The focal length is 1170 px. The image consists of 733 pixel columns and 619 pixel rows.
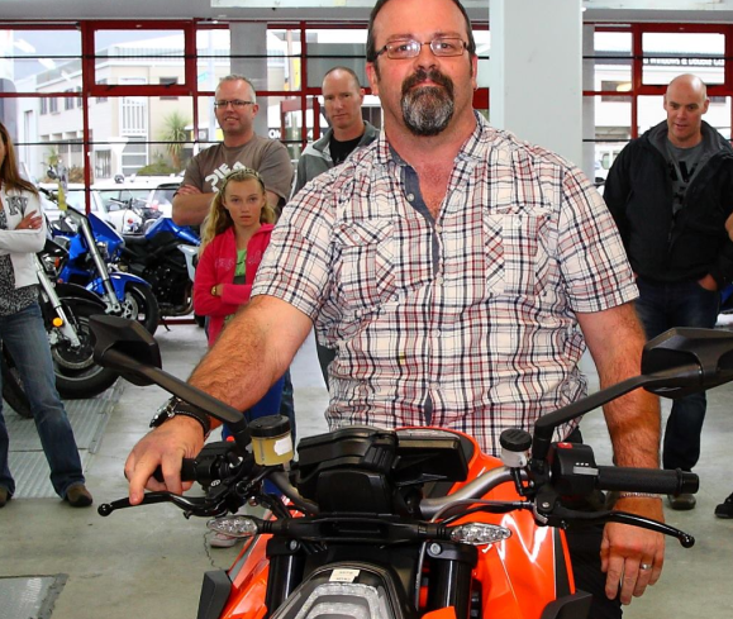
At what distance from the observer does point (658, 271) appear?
513 centimetres

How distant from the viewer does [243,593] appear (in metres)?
1.44

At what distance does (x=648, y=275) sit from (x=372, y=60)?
327 cm

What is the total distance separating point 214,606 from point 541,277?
884 mm

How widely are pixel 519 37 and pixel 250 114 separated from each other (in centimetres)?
426

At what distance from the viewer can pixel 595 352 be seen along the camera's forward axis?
2.05 meters

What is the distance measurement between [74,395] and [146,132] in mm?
6270

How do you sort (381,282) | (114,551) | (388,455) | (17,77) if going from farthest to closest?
(17,77), (114,551), (381,282), (388,455)

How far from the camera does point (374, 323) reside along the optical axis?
79.3 inches

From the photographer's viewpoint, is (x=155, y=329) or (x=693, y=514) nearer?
(x=693, y=514)

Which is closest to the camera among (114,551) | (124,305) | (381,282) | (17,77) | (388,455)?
(388,455)

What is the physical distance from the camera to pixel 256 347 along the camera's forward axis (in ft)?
6.42

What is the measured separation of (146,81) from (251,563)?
12461mm

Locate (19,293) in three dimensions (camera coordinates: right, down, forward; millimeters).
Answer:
(-1517, -73, 5155)

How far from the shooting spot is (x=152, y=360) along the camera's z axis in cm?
147

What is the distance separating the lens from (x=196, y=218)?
216 inches

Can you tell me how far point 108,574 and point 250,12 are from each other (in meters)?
8.19

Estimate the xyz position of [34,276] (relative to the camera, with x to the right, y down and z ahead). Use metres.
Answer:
(-1.47, -0.15, 5.20)

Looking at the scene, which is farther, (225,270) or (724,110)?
(724,110)

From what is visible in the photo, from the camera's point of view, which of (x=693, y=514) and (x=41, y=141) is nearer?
(x=693, y=514)

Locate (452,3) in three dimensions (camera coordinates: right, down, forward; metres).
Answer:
(0.15, -0.55, 2.09)

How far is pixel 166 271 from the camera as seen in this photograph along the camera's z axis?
1053 cm

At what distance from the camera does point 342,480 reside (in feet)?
4.29
